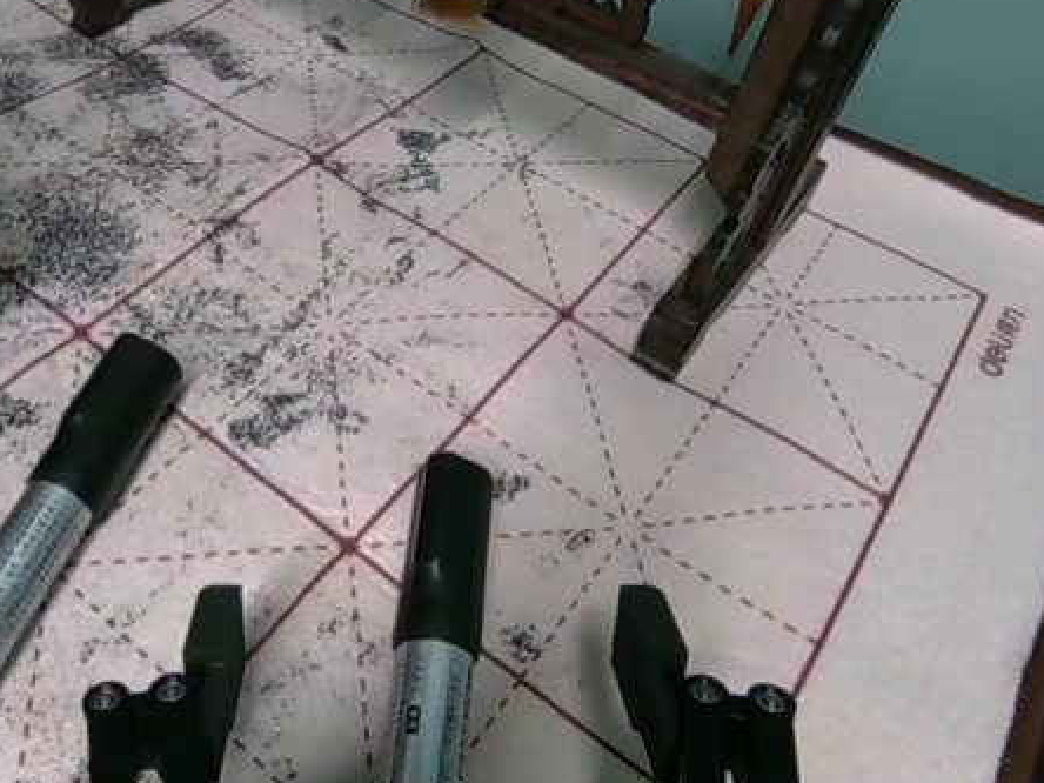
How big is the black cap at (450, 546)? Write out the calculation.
True size ≈ 4.2 cm
Opposite edges: (437, 637), (464, 460)
Apparent size = √((464 − 437)² + (637 − 460)²) = 179 px
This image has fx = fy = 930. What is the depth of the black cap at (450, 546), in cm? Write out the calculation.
Depth = focal length × true size ÷ apparent size = 930 × 4.2 ÷ 179 = 21.8 cm
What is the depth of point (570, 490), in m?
0.240
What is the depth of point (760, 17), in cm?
34.7
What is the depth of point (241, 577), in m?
0.218
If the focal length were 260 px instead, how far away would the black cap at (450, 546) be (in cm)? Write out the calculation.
Depth = focal length × true size ÷ apparent size = 260 × 4.2 ÷ 179 = 6.1 cm
